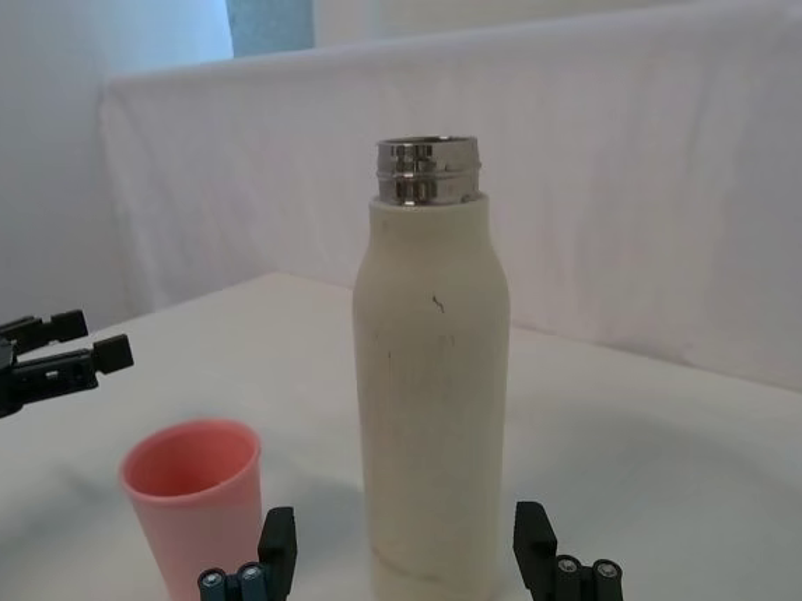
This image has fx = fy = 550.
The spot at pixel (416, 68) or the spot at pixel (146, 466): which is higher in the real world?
spot at pixel (416, 68)
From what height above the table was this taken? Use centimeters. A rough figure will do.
24
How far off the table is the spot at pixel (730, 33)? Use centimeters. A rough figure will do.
27
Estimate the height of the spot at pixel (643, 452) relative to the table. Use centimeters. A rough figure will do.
0
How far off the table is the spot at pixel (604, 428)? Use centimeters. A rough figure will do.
0
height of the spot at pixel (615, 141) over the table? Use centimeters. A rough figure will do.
20
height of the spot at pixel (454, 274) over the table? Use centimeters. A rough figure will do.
18
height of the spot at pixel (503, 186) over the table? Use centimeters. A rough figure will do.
15
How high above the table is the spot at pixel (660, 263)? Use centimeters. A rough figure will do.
10
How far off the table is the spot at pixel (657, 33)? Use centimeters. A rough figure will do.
28
